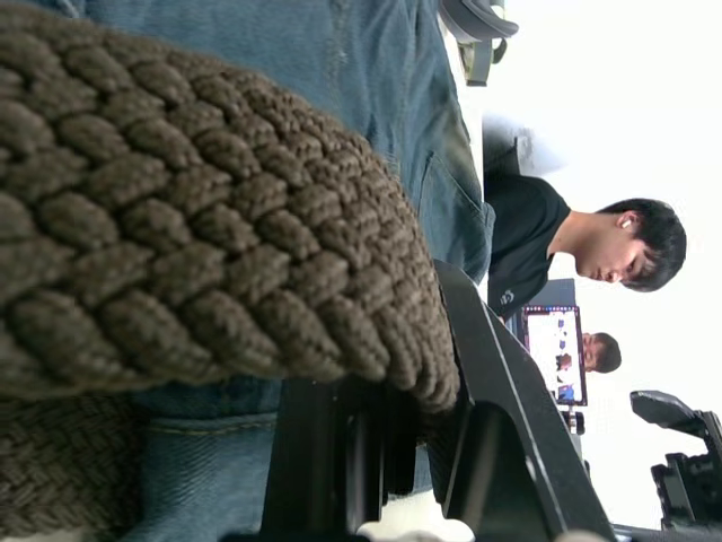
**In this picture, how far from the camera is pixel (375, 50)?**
27.2cm.

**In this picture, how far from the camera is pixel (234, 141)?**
5.6cm.

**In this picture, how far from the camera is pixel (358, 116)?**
25.2cm.

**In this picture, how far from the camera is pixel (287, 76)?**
19.3cm.

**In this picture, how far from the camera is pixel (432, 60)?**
37.0cm.

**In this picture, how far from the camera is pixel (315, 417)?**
6.0cm.

